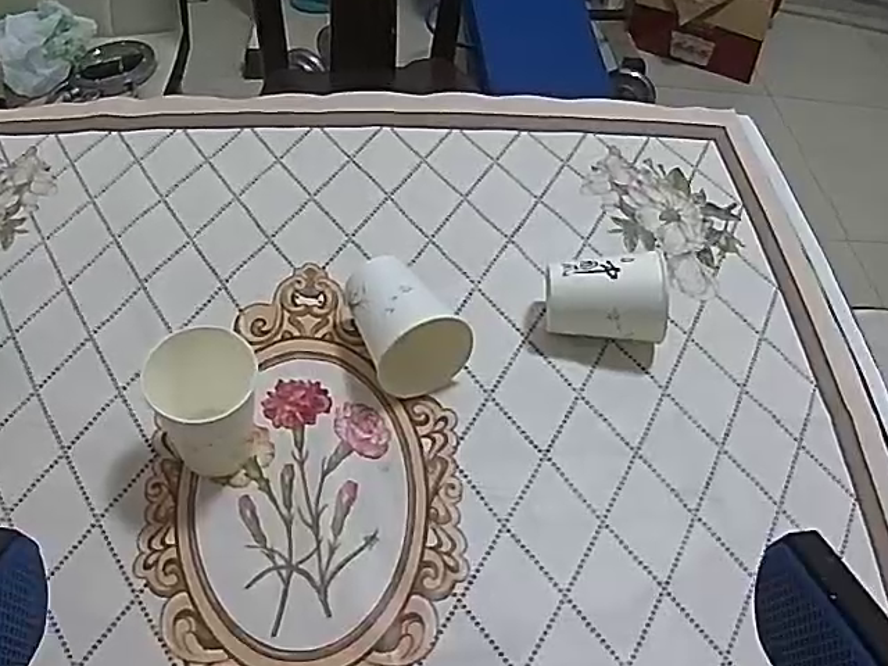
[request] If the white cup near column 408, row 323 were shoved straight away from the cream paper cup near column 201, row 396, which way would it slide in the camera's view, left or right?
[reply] Right.
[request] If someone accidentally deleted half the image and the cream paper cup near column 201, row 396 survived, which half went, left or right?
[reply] Right.
